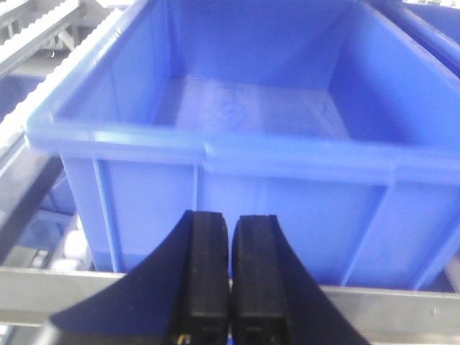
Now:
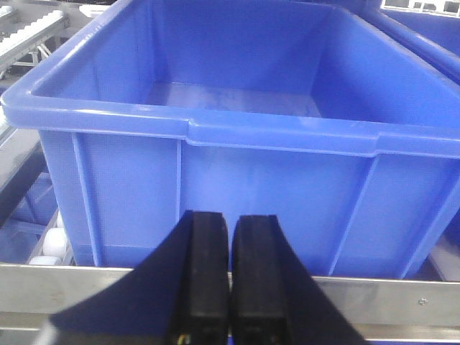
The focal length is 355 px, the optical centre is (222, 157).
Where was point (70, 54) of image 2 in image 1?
[88, 69]
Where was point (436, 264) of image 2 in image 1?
[451, 275]
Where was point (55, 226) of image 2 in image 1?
[76, 228]
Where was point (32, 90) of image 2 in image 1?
[54, 113]
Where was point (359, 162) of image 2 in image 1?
[374, 185]
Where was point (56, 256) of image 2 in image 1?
[77, 259]
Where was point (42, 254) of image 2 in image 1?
[64, 256]
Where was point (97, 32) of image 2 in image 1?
[114, 41]
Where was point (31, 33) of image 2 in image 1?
[48, 24]
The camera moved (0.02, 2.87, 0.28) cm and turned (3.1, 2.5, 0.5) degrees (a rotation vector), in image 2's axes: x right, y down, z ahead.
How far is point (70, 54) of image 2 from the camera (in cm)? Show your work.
Same point in image 1: (88, 69)
Lens distortion: small
Without the rotation = (88, 69) rotated by (-3.1, -2.5, -0.5) degrees = (71, 89)
Disparity in y = 89 - 54 = 35 px
Pixels from centre = 89 - 157 = -68 px
Depth = (focal length * move down - pixels from centre * move ahead) / disparity = (355 * 2.87 - (-68) * 0.28) / 35 = (1018.85 - (-19.04)) / 35 = 1037.89 / 35 = 29.7 cm
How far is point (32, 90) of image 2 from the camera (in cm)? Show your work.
Same point in image 1: (54, 113)
Lens distortion: small
Without the rotation = (54, 113) rotated by (-3.1, -2.5, -0.5) degrees = (35, 133)
Disparity in y = 133 - 90 = 43 px
Pixels from centre = 133 - 157 = -24 px
Depth = (focal length * move down - pixels from centre * move ahead) / disparity = (355 * 2.87 - (-24) * 0.28) / 43 = (1018.85 - (-6.72)) / 43 = 1025.57 / 43 = 23.9 cm
